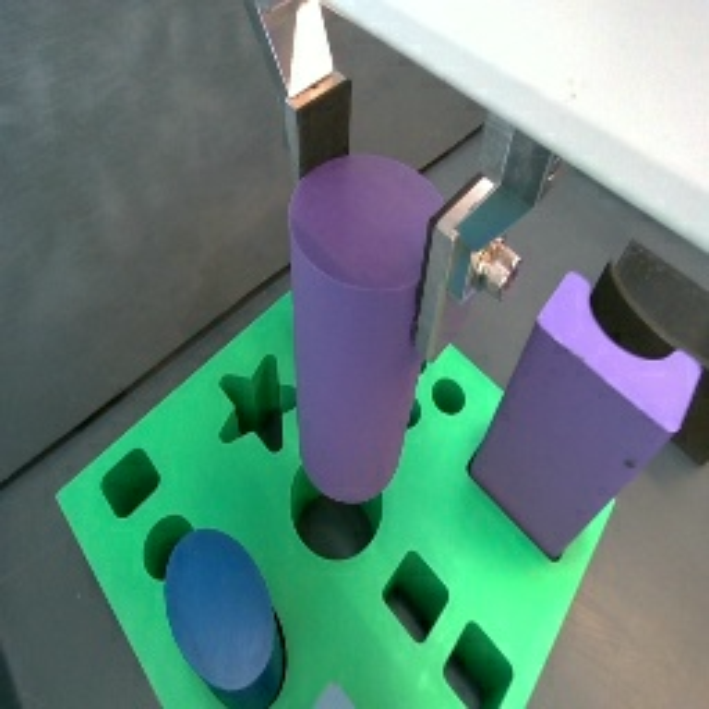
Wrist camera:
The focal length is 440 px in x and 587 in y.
[request] From this photo, how wide is the slim matte purple cylinder near (358, 222)? No need to be exact. Reply in plain English.
[reply] Around 40 mm, I'd say.
[request] Please report the distance between the lens and the slim matte purple cylinder near (358, 222). No need to be exact. Reply in plain English.
[reply] About 140 mm.
